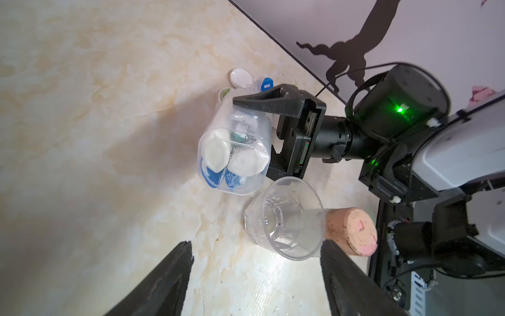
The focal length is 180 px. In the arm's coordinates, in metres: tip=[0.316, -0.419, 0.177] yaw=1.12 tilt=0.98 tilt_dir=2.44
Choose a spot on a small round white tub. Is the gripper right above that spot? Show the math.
Small round white tub: pixel (241, 78)
Spot straight below the gripper: (211, 248)
Error right in the picture ≈ 0.027 m
Error up in the picture ≈ 0.295 m
Picture right, in the arm's axes = (cos(yaw), sin(yaw)) = (cos(1.12), sin(1.12)) = (0.436, 0.900)
Picture up, in the arm's axes = (-sin(yaw), cos(yaw)) = (-0.900, 0.436)
Move = error right × picture right + error up × picture up = 0.027 × (0.436, 0.900) + 0.295 × (-0.900, 0.436) = (-0.254, 0.153) m
Target = tip + move = (0.316, -0.419) + (-0.254, 0.153) = (0.062, -0.266) m
Distance to move = √((-0.254)² + 0.153²) = 0.297 m
Lined up (within 0.02 m)? 0.297 ≥ 0.02, so no
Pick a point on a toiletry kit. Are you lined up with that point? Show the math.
Toiletry kit: pixel (217, 152)
Spot straight below the gripper: (211, 248)
Error right in the picture ≈ -0.020 m, after correcting for the viewing angle (in raw pixels, the point is right of the landing spot)
Error up in the picture ≈ 0.070 m
Picture right, in the arm's axes = (cos(yaw), sin(yaw)) = (cos(1.12), sin(1.12)) = (0.436, 0.900)
Picture up, in the arm's axes = (-sin(yaw), cos(yaw)) = (-0.900, 0.436)
Move = error right × picture right + error up × picture up = -0.020 × (0.436, 0.900) + 0.070 × (-0.900, 0.436) = (-0.072, 0.013) m
Target = tip + move = (0.316, -0.419) + (-0.072, 0.013) = (0.244, -0.406) m
Distance to move = √((-0.072)² + 0.013²) = 0.073 m
Lined up (within 0.02 m)? 0.073 ≥ 0.02, so no
